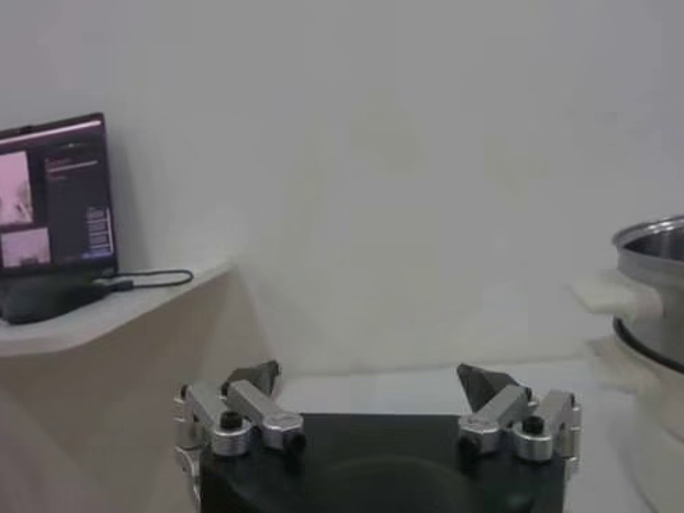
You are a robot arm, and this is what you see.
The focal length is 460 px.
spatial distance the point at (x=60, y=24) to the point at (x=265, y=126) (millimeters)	395
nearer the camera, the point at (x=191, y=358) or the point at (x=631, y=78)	point at (x=631, y=78)
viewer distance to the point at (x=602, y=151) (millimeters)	611
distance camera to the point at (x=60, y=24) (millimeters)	761
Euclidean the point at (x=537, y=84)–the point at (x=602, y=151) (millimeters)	127
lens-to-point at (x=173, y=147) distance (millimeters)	746
